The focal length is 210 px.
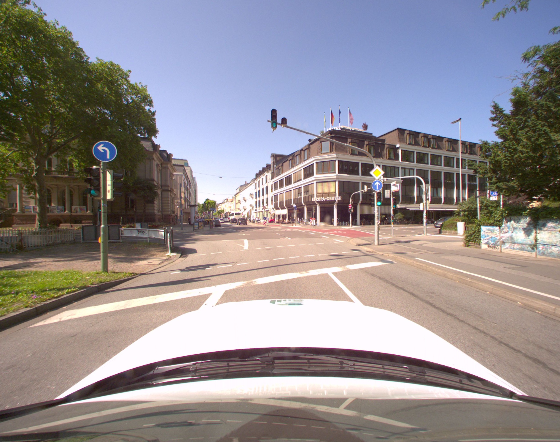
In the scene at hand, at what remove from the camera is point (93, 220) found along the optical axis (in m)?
27.7

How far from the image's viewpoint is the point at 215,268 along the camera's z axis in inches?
269

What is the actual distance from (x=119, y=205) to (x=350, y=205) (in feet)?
116

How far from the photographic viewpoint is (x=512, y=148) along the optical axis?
645 cm

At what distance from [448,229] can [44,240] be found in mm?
27920

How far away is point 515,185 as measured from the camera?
28.0 ft

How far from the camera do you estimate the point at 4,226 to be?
24527 millimetres

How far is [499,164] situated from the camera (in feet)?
24.3

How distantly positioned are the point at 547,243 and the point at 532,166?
2.82 m

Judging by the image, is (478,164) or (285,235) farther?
(285,235)

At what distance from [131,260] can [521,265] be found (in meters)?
13.1

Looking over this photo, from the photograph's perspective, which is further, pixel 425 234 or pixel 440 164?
pixel 440 164

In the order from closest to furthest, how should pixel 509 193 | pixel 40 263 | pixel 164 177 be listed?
1. pixel 40 263
2. pixel 509 193
3. pixel 164 177

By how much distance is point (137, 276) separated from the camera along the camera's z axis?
20.3 feet

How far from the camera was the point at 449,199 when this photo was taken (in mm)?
43574

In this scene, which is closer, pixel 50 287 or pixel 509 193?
pixel 50 287

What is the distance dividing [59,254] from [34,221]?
26.7 metres

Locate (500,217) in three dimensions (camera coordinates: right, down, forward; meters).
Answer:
(8.85, -0.09, 8.57)

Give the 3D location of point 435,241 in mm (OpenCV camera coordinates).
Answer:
(9093, 1293, 12617)

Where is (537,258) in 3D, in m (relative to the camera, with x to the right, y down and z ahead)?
(8.45, 1.29, 6.98)

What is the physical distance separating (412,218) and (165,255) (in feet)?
140

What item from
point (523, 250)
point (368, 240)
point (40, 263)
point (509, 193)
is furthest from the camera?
point (368, 240)

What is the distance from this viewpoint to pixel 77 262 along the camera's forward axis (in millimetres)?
7254
